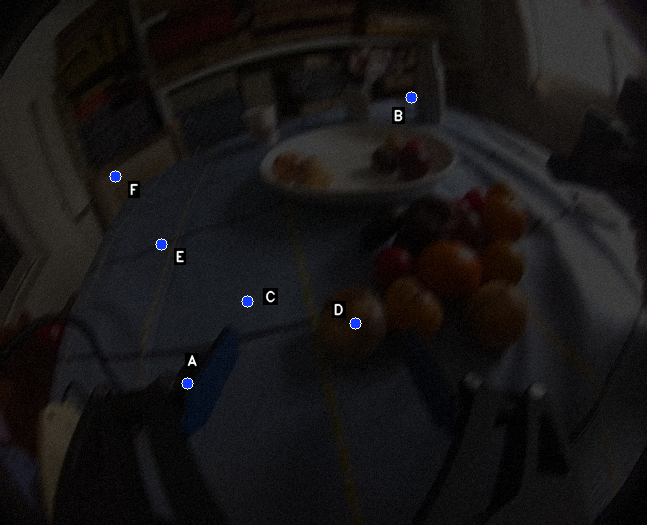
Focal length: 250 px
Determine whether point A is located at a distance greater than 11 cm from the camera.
No
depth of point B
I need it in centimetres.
Approximately 116.2 cm
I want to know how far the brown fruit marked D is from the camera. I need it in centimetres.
Approximately 13.3 cm
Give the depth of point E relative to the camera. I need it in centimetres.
Approximately 28.4 cm
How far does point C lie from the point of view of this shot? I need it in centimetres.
Approximately 19.5 cm
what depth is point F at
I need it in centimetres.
Approximately 97.9 cm
